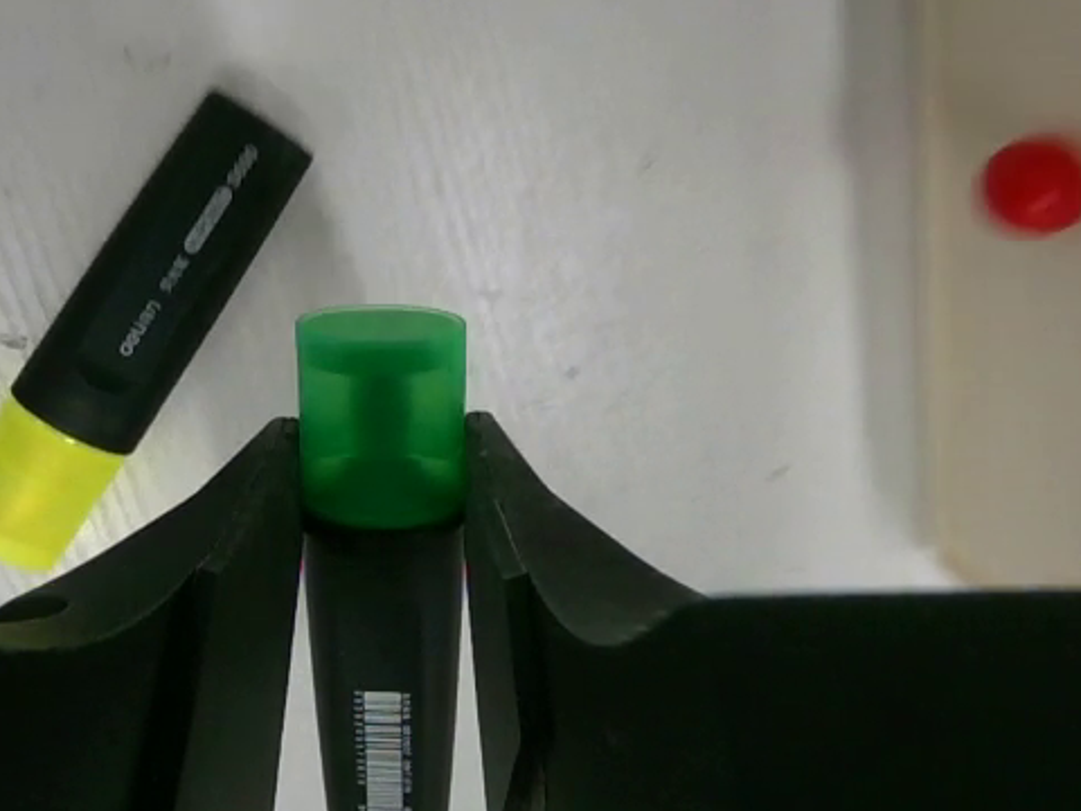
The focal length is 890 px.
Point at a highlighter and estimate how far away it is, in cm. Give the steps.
Position in the image: (129, 330)
Edges: (67, 301), (179, 373)
Apparent size = √((179 − 67)² + (373 − 301)²) = 133 px
True size ≈ 2.5 cm
Distance = focal length × true size / apparent size = 890 × 2.5 / 133 = 16.7 cm
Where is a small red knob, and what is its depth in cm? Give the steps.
Position in the image: (1039, 188)
Edges: (1039, 136), (1039, 235)
Apparent size = 235 − 136 = 99 px
True size ≈ 1.9 cm
Distance = focal length × true size / apparent size = 890 × 1.9 / 99 = 17.1 cm
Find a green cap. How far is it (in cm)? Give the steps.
Position in the image: (379, 368)
Edges: (381, 307), (381, 528)
Apparent size = 528 − 307 = 221 px
True size ≈ 3.3 cm
Distance = focal length × true size / apparent size = 890 × 3.3 / 221 = 13.3 cm
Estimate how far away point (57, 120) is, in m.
0.170
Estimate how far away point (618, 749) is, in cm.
4.3
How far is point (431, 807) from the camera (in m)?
0.151
